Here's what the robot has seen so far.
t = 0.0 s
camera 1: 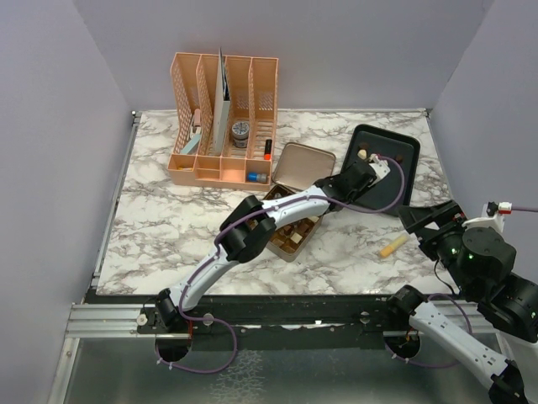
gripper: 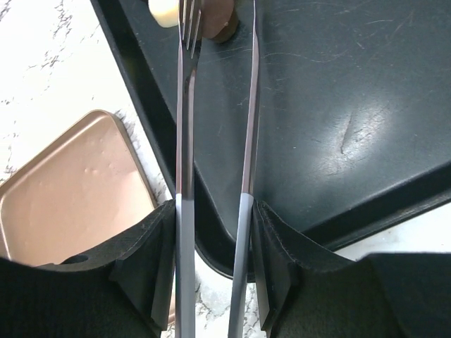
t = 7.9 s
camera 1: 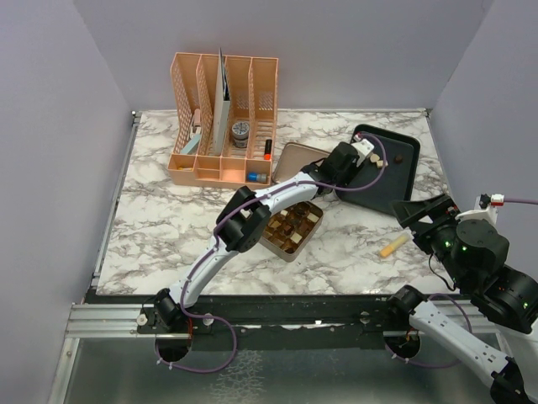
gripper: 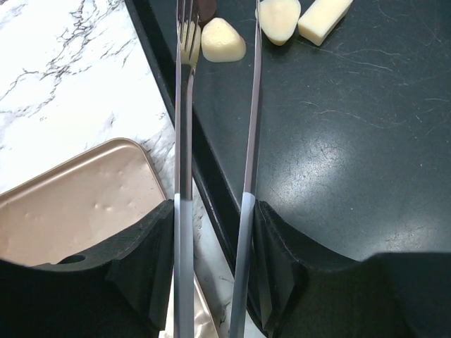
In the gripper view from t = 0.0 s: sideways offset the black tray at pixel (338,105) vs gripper Something like 77 mm to the right.
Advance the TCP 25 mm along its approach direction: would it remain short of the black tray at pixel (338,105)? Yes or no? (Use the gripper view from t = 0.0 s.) yes
